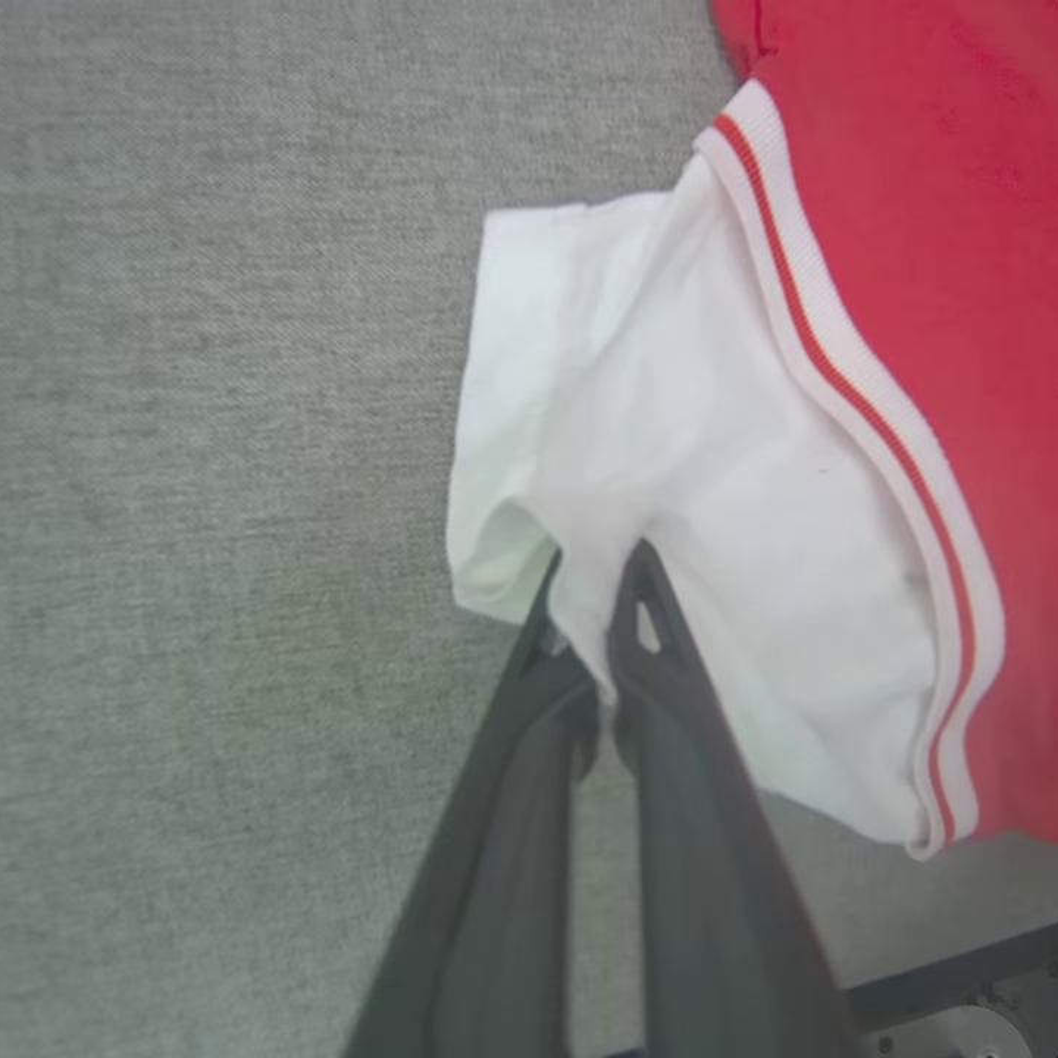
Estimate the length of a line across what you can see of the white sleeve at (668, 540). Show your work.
True span ≈ 12.7 cm
Endpoints: (492, 213), (812, 808)
Span in the image = sqrt((812 - 492)^2 + (808 - 213)^2) = 676 px
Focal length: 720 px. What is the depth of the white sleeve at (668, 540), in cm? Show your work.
Distance = focal length * true span / span in the image = 720 * 12.7 / 676 = 13.5 cm
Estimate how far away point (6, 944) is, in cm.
11.5
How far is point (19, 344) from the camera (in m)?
0.117
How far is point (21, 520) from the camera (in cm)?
11.6
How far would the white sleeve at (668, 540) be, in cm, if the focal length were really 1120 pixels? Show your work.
Distance = focal length * true span / span in the image = 1120 * 12.7 / 676 = 21.0 cm
